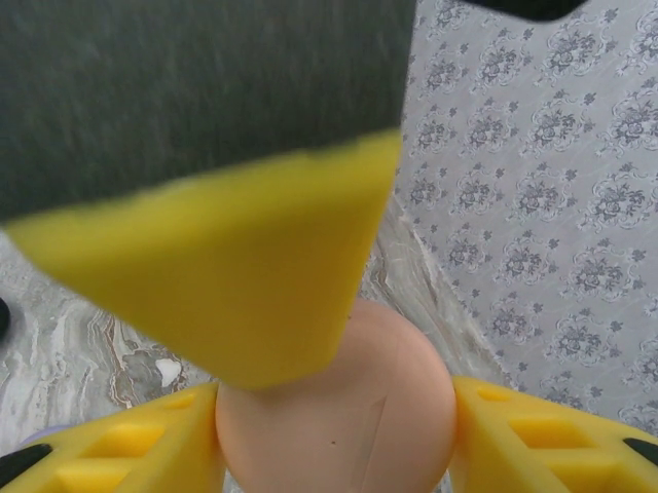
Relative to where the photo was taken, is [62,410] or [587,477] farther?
[62,410]

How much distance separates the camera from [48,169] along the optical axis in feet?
0.174

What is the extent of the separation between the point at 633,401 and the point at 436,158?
1.298 ft

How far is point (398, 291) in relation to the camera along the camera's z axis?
1.695 feet

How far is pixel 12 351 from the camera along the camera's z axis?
10.31 inches

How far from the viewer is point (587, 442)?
0.063m

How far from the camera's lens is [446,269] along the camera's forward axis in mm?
611

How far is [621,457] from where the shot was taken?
0.058m

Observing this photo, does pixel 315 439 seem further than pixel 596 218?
No

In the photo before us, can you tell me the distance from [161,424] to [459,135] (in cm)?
58.8

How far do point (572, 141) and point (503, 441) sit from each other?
518 millimetres

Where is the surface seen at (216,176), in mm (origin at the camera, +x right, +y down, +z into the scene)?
(-16, -10, 55)

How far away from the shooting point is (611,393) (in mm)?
473

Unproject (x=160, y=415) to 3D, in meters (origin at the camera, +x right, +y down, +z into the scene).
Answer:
(-0.031, 0.031, 0.074)

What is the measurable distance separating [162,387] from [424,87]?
1.783 feet

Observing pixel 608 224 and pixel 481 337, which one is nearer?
pixel 608 224

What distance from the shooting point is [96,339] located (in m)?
0.293

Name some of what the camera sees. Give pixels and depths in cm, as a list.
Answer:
- round pale pink charging case [339,421]: 7.1 cm
